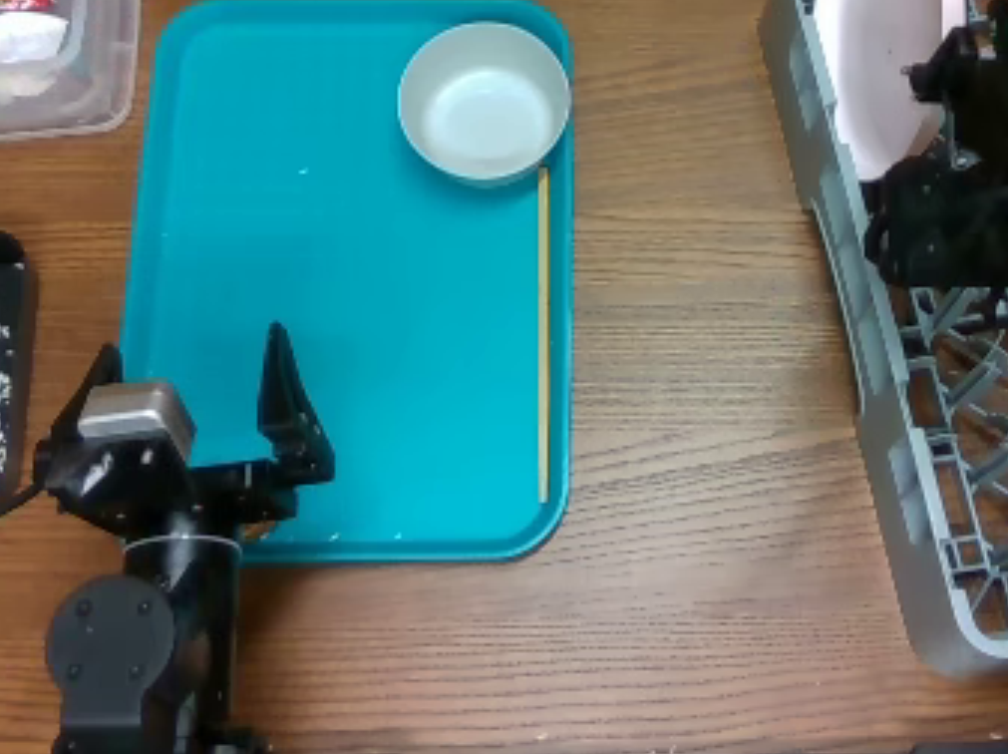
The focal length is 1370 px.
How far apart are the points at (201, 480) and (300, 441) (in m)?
0.05
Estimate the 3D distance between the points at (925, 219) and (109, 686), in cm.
45.2
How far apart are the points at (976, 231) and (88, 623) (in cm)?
45.8
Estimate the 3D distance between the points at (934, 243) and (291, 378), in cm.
35.2
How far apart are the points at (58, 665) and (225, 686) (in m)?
0.10
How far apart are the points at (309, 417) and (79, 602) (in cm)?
17.5
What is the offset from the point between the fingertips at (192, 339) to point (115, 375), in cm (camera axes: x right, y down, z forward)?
-4.5, 2.0, 0.4
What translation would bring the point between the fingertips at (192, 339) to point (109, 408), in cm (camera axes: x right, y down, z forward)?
-4.7, 3.8, 0.1
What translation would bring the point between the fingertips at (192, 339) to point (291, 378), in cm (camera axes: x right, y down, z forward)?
5.8, 2.0, -1.3
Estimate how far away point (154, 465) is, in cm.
69.3
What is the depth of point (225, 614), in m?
0.68
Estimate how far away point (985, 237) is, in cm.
68.8
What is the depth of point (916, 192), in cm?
71.9
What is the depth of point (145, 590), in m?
0.60
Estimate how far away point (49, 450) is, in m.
0.71
